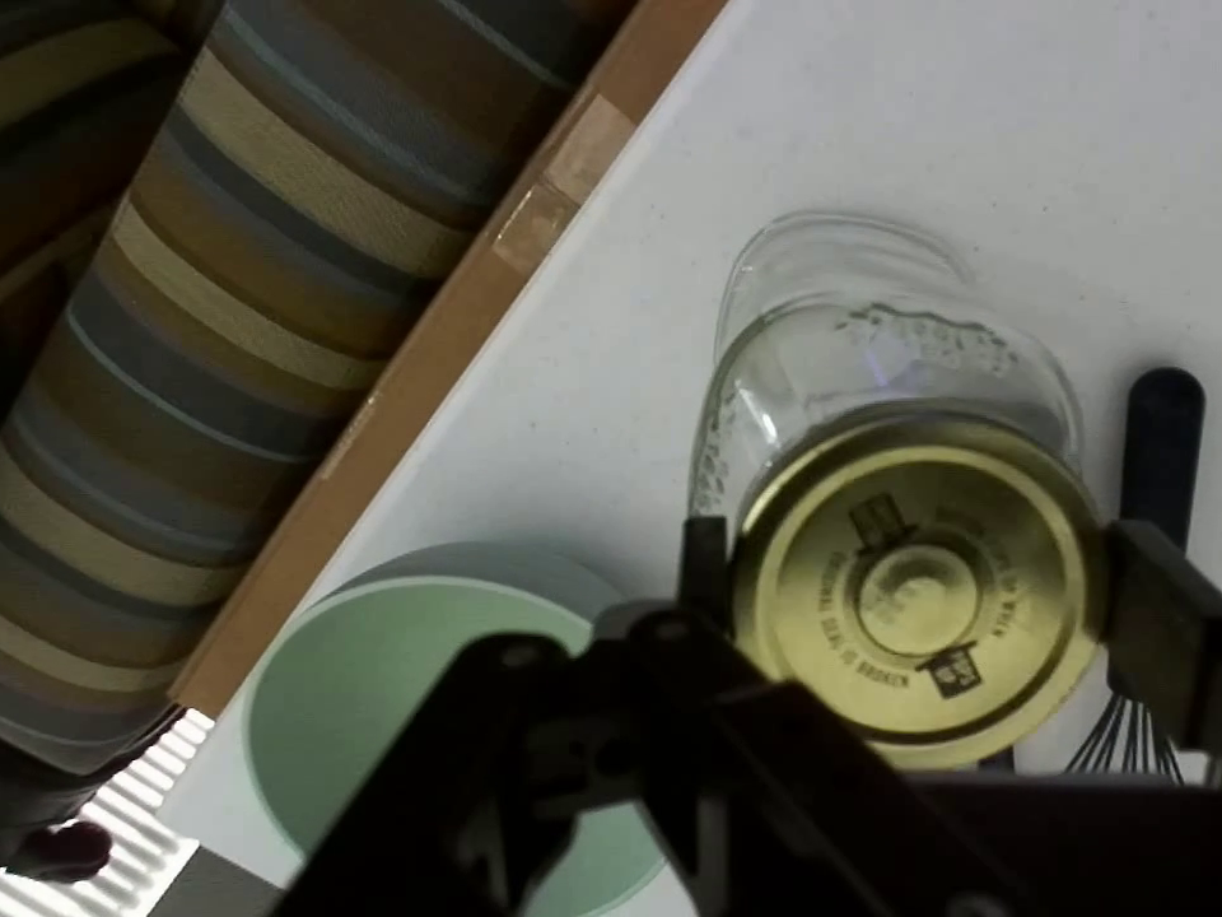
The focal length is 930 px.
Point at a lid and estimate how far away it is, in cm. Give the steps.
Location: (919, 545)
Opposite edges: (774, 469), (1075, 681)
Apparent size = √((1075 - 774)² + (681 - 469)²) = 368 px
Real size ≈ 6.4 cm
Depth = focal length × real size / apparent size = 930 × 6.4 / 368 = 16.2 cm
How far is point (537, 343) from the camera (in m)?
0.329
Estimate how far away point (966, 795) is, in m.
0.094
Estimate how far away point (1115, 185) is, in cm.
30.3
